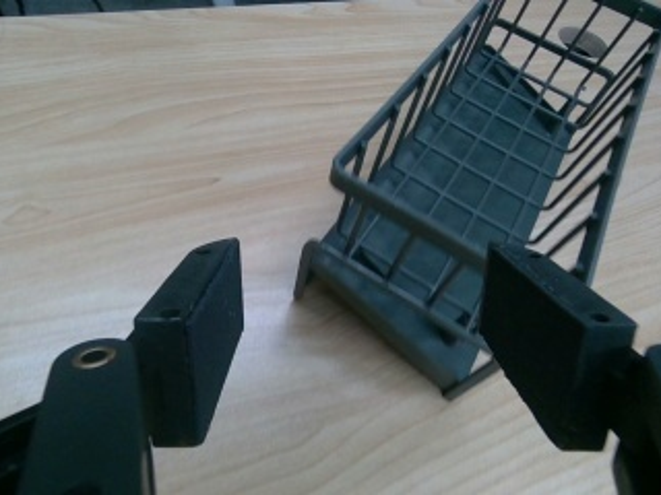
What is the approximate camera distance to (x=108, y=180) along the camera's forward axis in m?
0.255

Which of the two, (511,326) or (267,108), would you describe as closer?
(511,326)

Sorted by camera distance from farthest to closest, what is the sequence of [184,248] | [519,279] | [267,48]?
[267,48], [184,248], [519,279]

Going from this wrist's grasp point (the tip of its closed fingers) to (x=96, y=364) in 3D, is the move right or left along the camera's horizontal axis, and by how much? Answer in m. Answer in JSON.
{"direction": "left", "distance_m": 0.041}

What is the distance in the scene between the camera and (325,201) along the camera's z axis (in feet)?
0.904

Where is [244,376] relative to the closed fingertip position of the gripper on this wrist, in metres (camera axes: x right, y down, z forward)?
(-0.048, 0.053, 0.097)

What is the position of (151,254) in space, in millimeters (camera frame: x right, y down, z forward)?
(-95, 4, 235)

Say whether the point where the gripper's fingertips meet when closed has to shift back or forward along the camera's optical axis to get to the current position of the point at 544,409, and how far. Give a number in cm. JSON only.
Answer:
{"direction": "back", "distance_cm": 3.4}

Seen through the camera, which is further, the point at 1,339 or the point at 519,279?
the point at 1,339

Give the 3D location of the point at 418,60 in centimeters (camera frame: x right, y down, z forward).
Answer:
(7.3, -15.5, 37.3)

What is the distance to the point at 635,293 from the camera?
0.923ft

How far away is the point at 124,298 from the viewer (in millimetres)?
219

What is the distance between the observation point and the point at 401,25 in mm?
397

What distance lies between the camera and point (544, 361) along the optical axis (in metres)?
0.080

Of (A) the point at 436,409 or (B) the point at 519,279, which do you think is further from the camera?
(A) the point at 436,409

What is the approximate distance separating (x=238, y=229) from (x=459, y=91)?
169 mm

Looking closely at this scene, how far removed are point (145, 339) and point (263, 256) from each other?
0.176m

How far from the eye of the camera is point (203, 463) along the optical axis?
0.189 m

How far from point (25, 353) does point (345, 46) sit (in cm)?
30.9

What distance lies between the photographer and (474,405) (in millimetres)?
224

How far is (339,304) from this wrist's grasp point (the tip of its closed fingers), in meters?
0.128

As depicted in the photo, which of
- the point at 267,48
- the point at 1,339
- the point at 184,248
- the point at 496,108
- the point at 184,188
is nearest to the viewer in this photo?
the point at 1,339

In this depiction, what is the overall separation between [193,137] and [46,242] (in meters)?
0.106

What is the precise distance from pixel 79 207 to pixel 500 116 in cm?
26.0

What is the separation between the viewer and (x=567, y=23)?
1.499 feet

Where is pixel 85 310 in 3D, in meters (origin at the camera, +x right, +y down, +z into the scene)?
(-0.118, 0.030, 0.212)

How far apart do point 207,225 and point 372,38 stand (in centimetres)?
23.4
